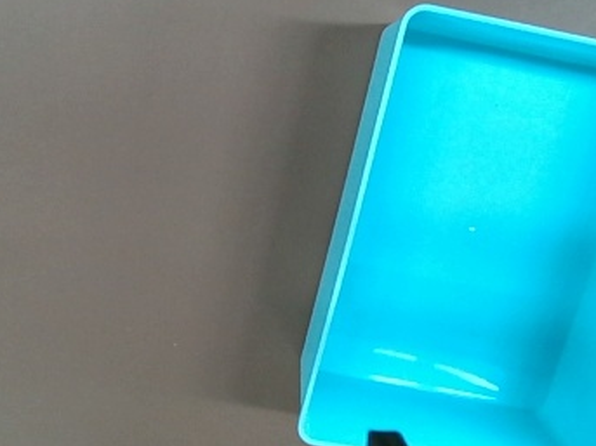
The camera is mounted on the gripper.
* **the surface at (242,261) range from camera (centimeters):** 57
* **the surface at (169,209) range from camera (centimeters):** 55
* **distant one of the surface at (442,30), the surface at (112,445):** surface at (112,445)
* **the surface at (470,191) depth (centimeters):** 56
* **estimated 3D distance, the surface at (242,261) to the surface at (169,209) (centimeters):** 8
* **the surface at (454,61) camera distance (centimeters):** 54
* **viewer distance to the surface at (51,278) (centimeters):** 56
